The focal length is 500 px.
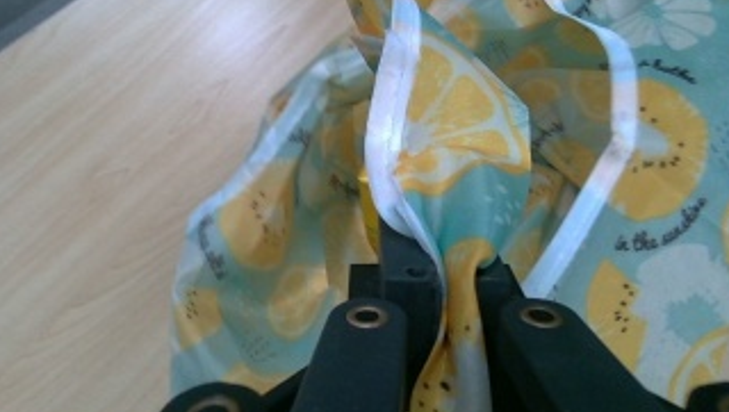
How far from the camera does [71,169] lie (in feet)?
1.13

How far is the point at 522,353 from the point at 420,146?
0.05m

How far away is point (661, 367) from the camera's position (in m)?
0.12

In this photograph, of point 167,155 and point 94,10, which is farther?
point 94,10

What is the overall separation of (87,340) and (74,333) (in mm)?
10

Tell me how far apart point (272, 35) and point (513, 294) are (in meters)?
0.37

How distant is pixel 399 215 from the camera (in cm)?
9.3

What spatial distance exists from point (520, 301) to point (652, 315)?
6.9 centimetres

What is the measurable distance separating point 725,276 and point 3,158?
1.391ft

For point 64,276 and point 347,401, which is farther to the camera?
point 64,276

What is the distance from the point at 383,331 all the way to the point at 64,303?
0.948 feet

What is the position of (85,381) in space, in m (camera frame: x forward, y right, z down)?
(0.268, -0.151, 0.095)

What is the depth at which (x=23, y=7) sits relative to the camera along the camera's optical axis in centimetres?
139.3

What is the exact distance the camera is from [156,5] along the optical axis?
0.43m

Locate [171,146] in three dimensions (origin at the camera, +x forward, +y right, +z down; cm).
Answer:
(35.0, -13.5, -4.2)

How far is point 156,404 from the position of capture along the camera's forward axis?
0.26 metres

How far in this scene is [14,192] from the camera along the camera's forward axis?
13.32 inches

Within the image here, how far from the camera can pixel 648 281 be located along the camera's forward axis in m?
0.12

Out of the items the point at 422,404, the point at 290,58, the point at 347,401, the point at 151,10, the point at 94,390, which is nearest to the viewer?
the point at 347,401

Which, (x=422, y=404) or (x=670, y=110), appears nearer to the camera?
(x=422, y=404)

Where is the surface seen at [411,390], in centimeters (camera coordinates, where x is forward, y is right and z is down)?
(8.1, 0.8, 3.1)

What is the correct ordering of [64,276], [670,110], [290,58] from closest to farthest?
[670,110]
[64,276]
[290,58]

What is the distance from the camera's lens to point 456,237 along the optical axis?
0.301 ft
